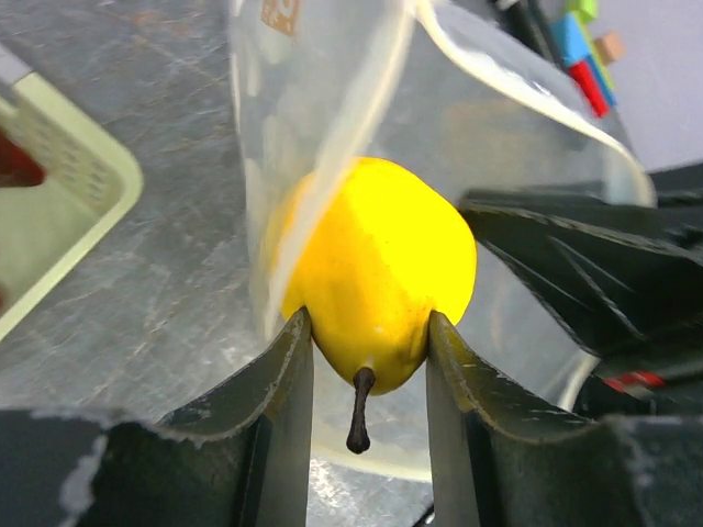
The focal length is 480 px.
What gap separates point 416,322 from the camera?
0.132 m

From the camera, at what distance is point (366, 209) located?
0.462ft

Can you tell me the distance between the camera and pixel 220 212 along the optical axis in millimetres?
320

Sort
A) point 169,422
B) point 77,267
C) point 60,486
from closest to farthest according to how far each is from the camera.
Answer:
point 60,486
point 169,422
point 77,267

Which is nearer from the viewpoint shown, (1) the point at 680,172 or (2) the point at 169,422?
(2) the point at 169,422

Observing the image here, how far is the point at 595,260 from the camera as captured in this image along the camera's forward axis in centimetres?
15.7

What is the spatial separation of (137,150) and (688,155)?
60.4 centimetres

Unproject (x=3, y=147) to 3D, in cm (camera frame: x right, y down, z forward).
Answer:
(-17.2, -5.7, 24.4)

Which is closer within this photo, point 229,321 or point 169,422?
point 169,422

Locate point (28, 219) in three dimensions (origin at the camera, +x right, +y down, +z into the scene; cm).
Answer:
(-17.7, -2.4, 27.0)

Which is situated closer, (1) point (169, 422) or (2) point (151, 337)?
(1) point (169, 422)

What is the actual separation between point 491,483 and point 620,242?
114mm

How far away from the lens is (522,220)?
0.541 ft

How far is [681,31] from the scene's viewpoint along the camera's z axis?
0.501 m

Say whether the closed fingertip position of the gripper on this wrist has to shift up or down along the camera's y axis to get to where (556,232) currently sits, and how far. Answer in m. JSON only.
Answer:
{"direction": "up", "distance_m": 0.030}

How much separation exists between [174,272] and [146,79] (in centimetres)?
12.5

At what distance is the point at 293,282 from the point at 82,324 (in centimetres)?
19.0

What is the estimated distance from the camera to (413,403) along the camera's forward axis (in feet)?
1.214

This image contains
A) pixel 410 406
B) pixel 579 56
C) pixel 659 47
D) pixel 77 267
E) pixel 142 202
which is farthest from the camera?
pixel 659 47

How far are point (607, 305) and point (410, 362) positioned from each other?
0.283ft

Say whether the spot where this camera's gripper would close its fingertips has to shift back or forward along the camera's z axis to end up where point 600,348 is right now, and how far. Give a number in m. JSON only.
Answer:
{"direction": "forward", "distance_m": 0.028}

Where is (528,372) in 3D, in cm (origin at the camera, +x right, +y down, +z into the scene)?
(16.6, 10.2, 43.3)

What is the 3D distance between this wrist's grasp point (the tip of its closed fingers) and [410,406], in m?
0.241

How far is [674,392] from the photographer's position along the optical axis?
0.158m

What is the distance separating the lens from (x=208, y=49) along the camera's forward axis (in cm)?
33.1

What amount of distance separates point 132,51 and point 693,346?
0.338 metres

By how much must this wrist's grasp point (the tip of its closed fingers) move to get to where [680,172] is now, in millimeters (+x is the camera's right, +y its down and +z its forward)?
(101, -49, 0)
